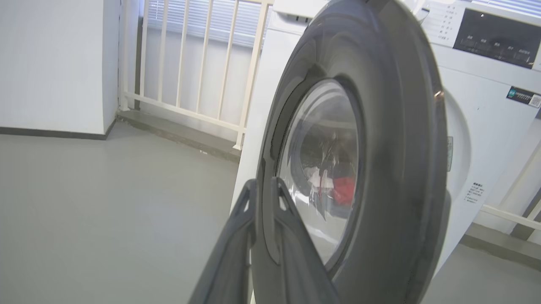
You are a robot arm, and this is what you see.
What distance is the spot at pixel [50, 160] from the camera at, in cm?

94.9 cm.

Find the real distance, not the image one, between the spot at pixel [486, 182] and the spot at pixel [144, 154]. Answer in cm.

143.9 cm.

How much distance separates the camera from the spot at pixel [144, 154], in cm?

121.4 cm.

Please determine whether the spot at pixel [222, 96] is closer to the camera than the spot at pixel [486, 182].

No.

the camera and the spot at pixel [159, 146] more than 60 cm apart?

Yes.

